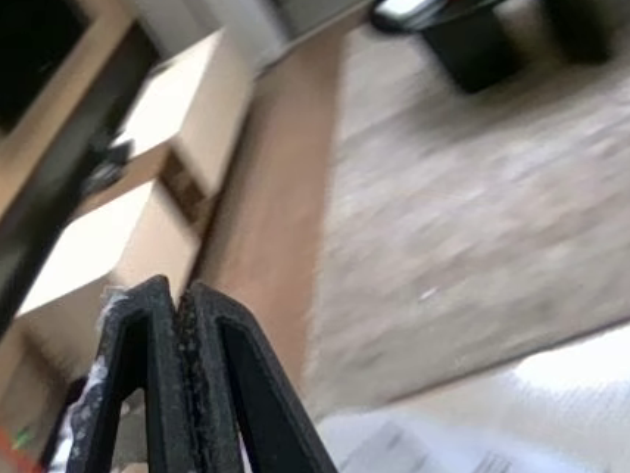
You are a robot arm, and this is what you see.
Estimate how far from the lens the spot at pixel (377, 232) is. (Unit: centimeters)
299.6 centimeters
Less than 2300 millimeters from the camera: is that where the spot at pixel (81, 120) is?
Nope
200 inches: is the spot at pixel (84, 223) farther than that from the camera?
Nope
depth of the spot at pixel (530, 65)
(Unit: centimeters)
334.3 centimeters
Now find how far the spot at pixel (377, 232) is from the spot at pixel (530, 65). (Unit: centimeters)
78.8 centimeters
